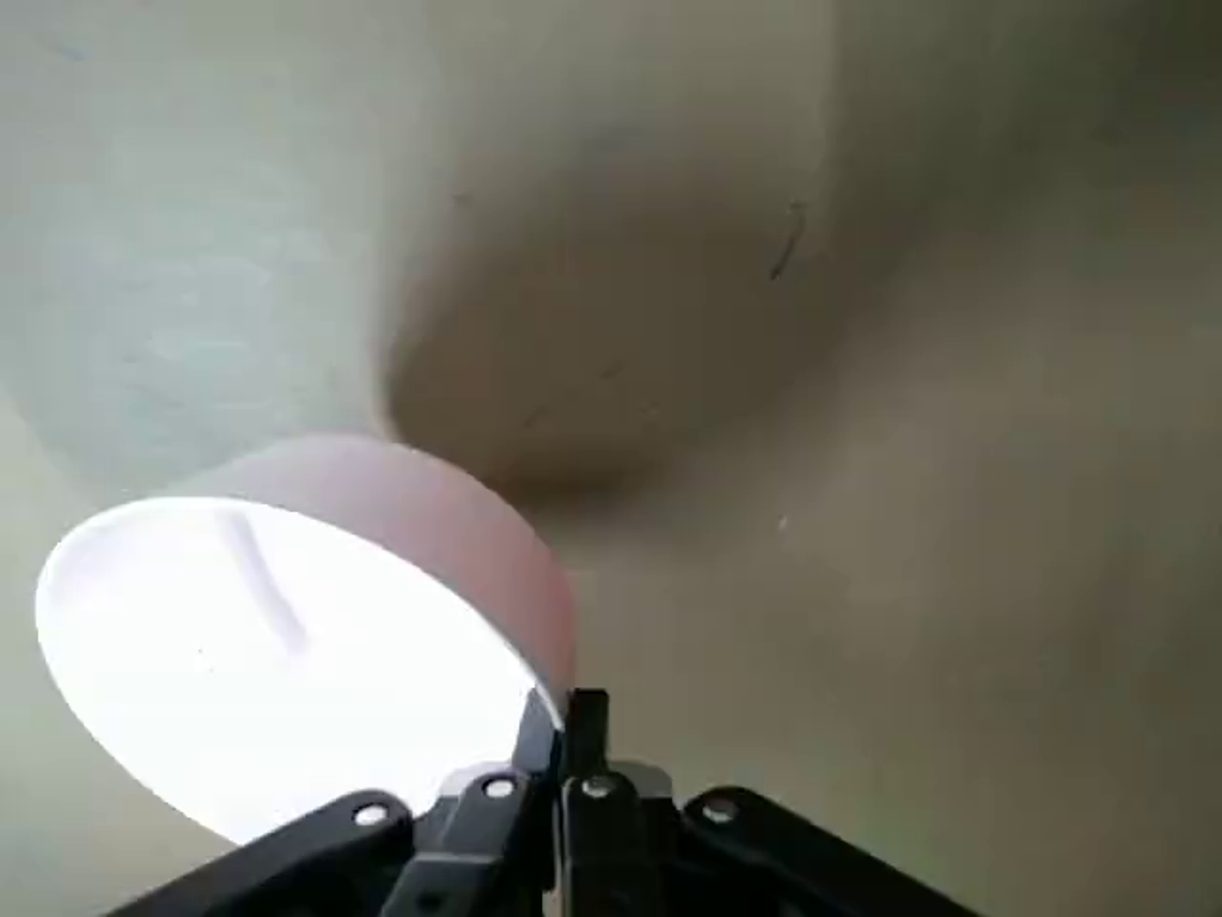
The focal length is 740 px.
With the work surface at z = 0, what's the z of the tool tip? 0.094 meters
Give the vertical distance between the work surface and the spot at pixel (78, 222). 0.000 meters
